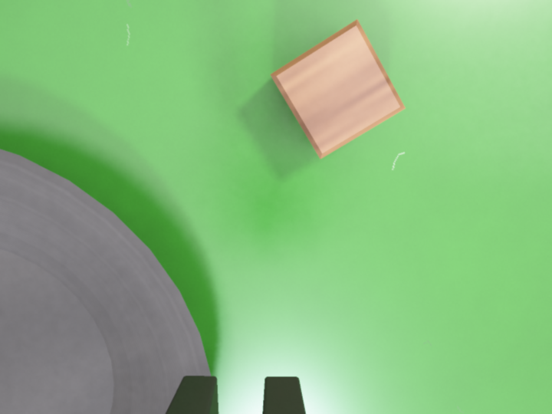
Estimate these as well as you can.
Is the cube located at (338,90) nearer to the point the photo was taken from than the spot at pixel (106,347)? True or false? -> True
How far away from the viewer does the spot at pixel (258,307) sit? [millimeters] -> Looks like 182 mm.
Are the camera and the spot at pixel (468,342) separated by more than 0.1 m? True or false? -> True
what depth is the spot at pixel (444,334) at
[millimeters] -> Estimated at 184 mm.
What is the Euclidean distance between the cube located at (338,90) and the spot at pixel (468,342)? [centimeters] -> Around 11.2 cm, point to point.
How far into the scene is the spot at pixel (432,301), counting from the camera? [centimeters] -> Roughly 18.1 cm.
